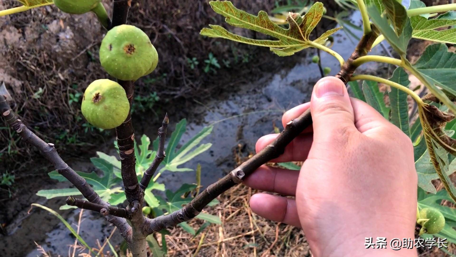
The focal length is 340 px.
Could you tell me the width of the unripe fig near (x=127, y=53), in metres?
0.043
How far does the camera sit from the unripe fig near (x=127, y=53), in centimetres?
27.3
